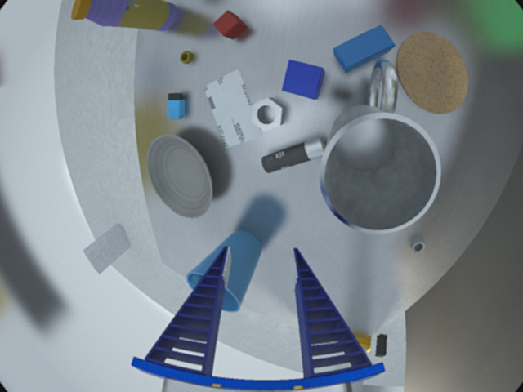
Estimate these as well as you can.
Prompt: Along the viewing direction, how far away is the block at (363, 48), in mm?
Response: The camera is 116 millimetres from the block at (363, 48).

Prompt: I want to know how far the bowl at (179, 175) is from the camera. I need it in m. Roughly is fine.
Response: Looks like 0.30 metres.

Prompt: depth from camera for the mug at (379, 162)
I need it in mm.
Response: The camera is 183 millimetres from the mug at (379, 162).

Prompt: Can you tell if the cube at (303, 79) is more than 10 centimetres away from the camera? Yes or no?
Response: Yes.

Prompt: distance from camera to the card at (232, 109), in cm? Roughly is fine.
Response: About 22 centimetres.

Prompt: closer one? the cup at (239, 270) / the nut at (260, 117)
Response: The nut.

